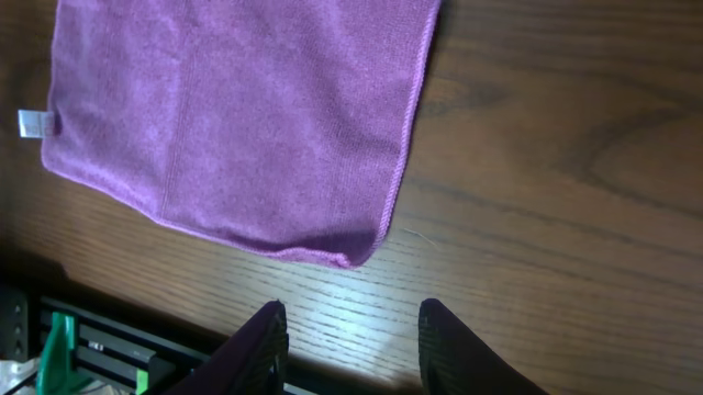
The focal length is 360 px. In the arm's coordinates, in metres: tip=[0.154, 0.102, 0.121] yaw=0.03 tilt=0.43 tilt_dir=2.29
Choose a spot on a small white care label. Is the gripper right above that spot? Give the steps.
Small white care label: at (35, 120)
Spot straight below the gripper: (409, 231)
Error right in the image ≈ -0.292 m
Error up in the image ≈ 0.075 m
Image right, in the arm's axes = (cos(yaw), sin(yaw)) = (cos(0.03), sin(0.03)) = (1.000, 0.030)
Image up, in the arm's axes = (-sin(yaw), cos(yaw)) = (-0.030, 1.000)
Move = error right · image right + error up · image up = -0.292 · (1.000, 0.030) + 0.075 · (-0.030, 1.000) = (-0.294, 0.066) m
Target = tip + move = (0.154, 0.102) + (-0.294, 0.066) = (-0.140, 0.168) m
Length of the move = √((-0.294)² + 0.066²) = 0.301 m
Lined up (within 0.02 m)? 0.301 ≥ 0.02, so no
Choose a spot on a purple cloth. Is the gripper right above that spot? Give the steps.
Purple cloth: at (233, 104)
Spot straight below the gripper: (409, 231)
Error right in the image ≈ -0.124 m
Error up in the image ≈ 0.083 m
Image right, in the arm's axes = (cos(yaw), sin(yaw)) = (cos(0.03), sin(0.03)) = (1.000, 0.030)
Image up, in the arm's axes = (-sin(yaw), cos(yaw)) = (-0.030, 1.000)
Move = error right · image right + error up · image up = -0.124 · (1.000, 0.030) + 0.083 · (-0.030, 1.000) = (-0.126, 0.079) m
Target = tip + move = (0.154, 0.102) + (-0.126, 0.079) = (0.028, 0.181) m
Length of the move = √((-0.126)² + 0.079²) = 0.149 m
Lined up (within 0.02 m)? 0.149 ≥ 0.02, so no
